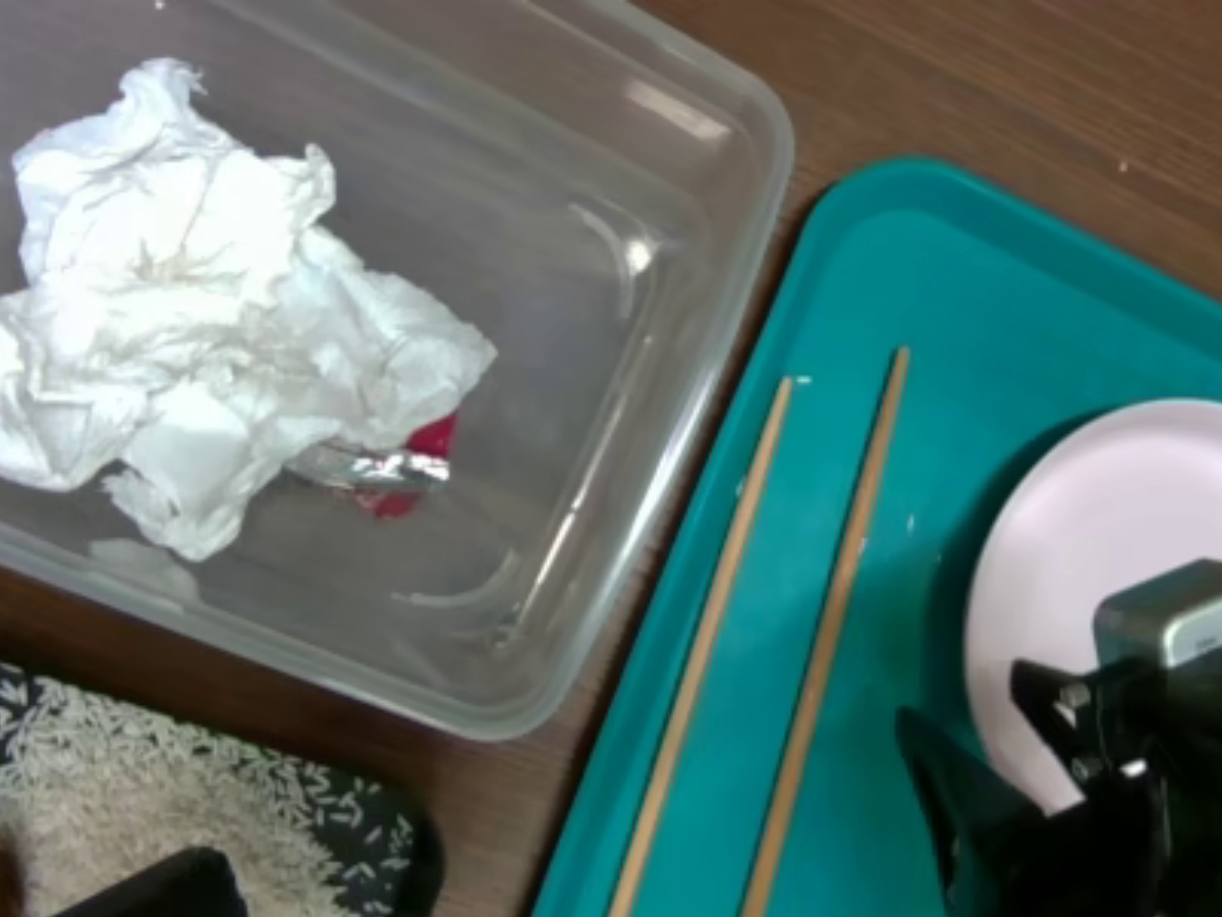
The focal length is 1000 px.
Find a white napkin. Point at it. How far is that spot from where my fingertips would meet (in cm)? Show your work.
Where the fingertips would meet: pixel (712, 905), depth ≈ 9.5 cm
White napkin: pixel (206, 346), depth ≈ 27.2 cm
Ahead = object depth − fingertip depth = 27.2 − 9.5 = 17.7 cm
Right of the fingertips ≈ -14.1 cm
Down from the fingertips ≈ -9.1 cm
Total distance = √(ahead² + right² + down²) = √(17.7² + (-14.1)² + (-9.1)²) = 24.4 cm
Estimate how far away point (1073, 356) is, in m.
0.39
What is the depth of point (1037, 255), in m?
0.38
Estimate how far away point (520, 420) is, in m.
0.34
